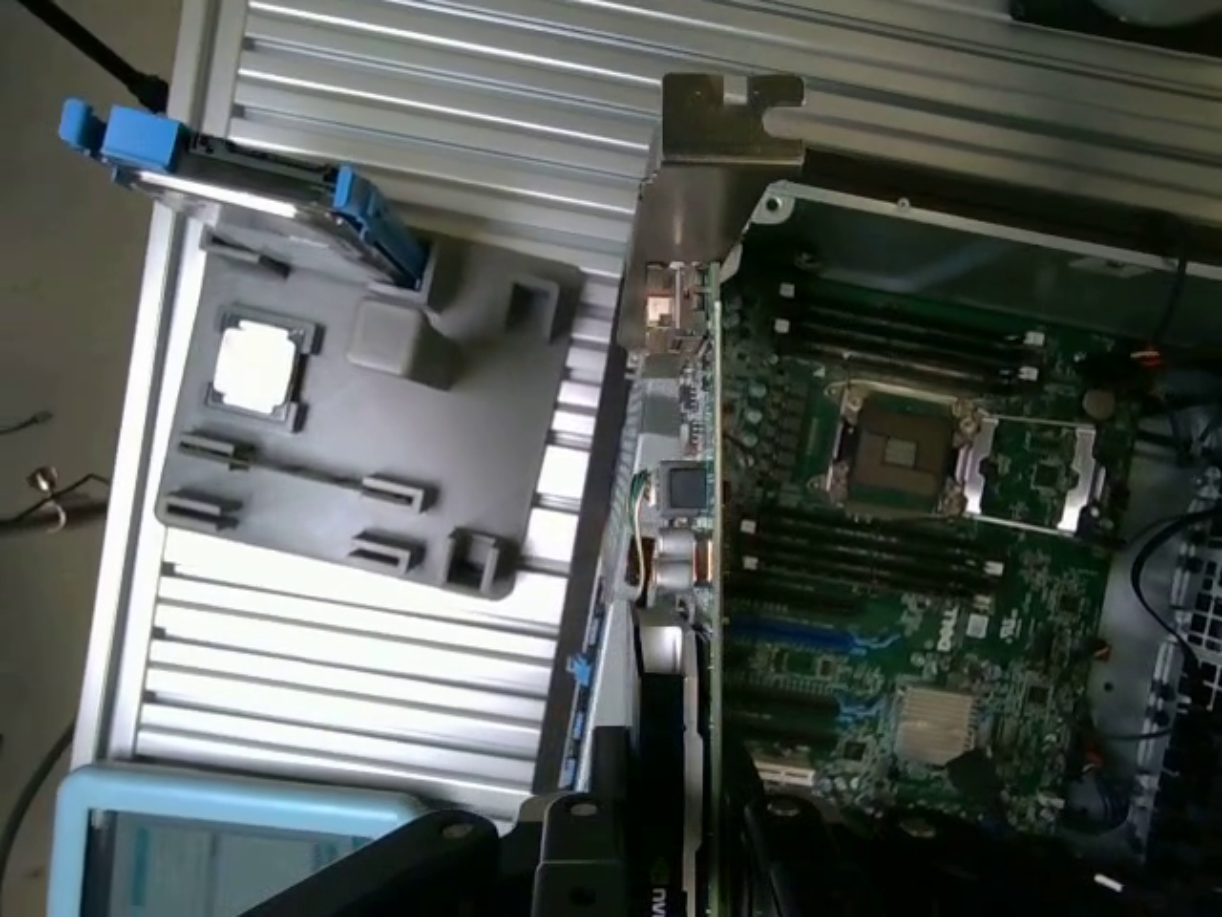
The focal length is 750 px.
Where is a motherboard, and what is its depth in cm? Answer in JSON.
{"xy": [927, 457], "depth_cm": 44.2}
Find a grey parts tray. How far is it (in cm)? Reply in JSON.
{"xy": [363, 425], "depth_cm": 44.8}
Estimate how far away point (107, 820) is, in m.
0.43
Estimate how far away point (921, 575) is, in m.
0.44
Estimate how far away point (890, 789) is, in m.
0.45
